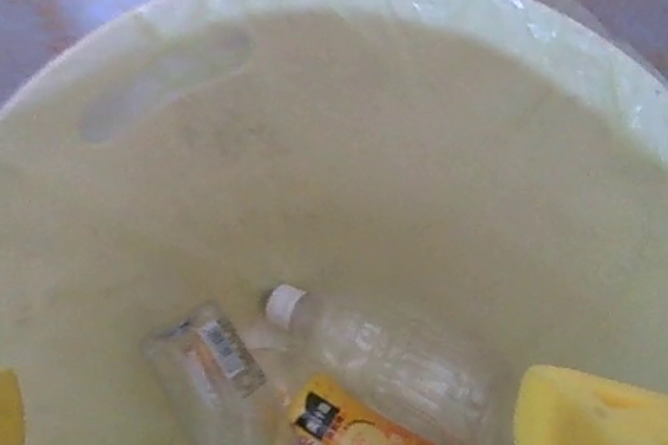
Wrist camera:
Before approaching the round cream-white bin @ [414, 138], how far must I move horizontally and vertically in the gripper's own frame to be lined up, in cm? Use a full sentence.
The alignment correction needed for the round cream-white bin @ [414, 138] in the gripper's own frame is 7.4 centimetres right and 6.6 centimetres down.
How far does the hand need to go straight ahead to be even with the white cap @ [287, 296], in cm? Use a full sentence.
Counting only the direction the gripper points, the white cap @ [287, 296] is ahead of the jaw tips by 30.2 centimetres.
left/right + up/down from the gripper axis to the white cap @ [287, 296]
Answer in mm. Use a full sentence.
The in-plane displacement from the gripper axis to the white cap @ [287, 296] amounts to 14 millimetres right and 223 millimetres down.
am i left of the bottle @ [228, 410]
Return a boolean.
false
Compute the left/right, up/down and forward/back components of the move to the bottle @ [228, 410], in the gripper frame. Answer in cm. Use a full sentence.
The fingertips will meet the bottle @ [228, 410] after a gripper-frame move of 2.1 centimetres left, 21.6 centimetres down and 19.4 centimetres forward.
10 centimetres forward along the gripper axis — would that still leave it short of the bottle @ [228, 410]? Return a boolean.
true
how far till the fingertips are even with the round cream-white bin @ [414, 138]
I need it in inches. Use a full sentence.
Along the gripper's pointing direction, the round cream-white bin @ [414, 138] lies ahead of the fingertips by 9.0 inches.
